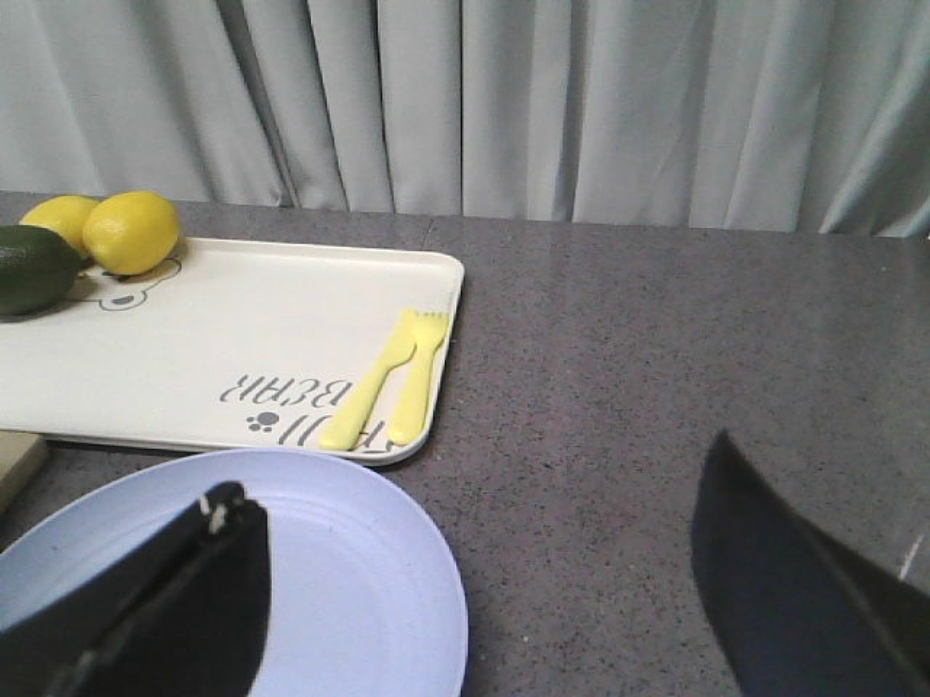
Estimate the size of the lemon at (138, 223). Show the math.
Real span ~ 7.4 cm
Edge pixels: (98, 264), (163, 199)
Span in pixels = sqrt((163 - 98)**2 + (264 - 199)**2) = 92 px
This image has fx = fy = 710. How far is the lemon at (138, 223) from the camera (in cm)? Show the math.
Distance from the camera = focal length * real span / span in pixels = 710 * 7.4 / 92 = 57.1 cm
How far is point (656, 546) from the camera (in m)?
0.378
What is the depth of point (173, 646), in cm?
8.5
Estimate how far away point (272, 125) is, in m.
0.702
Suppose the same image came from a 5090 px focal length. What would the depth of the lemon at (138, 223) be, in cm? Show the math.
Distance from the camera = focal length * real span / span in pixels = 5090 * 7.4 / 92 = 409.4 cm
